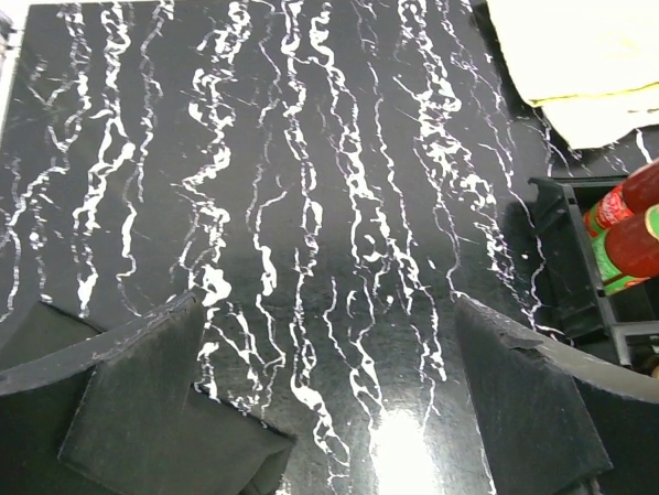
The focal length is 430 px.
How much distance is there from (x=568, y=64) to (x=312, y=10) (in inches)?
13.44

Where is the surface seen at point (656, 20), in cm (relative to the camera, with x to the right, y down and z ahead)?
(42.3, -29.4, 54.7)

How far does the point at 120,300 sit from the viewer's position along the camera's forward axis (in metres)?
0.42

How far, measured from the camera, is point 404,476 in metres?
0.37

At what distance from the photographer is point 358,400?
39.0cm

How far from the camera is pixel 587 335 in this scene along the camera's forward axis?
14.96 inches

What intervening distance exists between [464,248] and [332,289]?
148mm

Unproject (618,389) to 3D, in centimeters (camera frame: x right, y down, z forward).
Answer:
(4.8, 2.4, 7.0)

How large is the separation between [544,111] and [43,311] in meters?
0.58

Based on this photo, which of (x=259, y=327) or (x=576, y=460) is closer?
(x=576, y=460)

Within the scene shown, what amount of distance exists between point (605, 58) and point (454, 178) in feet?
0.89

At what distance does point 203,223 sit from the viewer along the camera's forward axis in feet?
1.49

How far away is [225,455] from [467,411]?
21.6 centimetres

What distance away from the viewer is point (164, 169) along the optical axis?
477 mm

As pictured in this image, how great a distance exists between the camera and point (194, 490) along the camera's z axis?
0.33 m

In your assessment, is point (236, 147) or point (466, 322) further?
point (236, 147)

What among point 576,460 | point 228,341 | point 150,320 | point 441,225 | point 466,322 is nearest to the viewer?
point 576,460

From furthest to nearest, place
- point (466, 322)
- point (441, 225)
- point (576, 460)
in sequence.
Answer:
point (441, 225)
point (466, 322)
point (576, 460)

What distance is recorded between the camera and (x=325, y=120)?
0.51 m

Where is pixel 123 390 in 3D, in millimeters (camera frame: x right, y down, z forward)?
(-44, 31, 91)

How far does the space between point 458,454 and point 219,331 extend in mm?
245

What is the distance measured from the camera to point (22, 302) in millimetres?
414

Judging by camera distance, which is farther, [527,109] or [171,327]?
[527,109]
